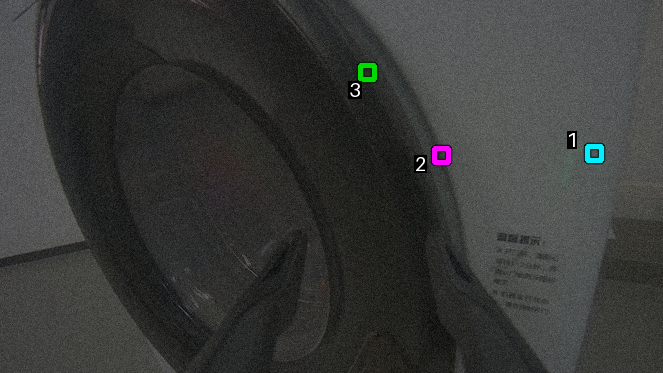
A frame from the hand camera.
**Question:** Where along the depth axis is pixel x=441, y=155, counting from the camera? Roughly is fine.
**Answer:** Pixel x=441, y=155 sits about 15 centimetres away.

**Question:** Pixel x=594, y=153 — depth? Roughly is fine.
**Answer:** Roughly 11 centimetres.

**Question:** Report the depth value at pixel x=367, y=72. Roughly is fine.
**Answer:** Roughly 12 centimetres.

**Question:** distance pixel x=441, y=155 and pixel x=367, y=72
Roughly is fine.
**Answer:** Roughly 6 centimetres in a straight line.

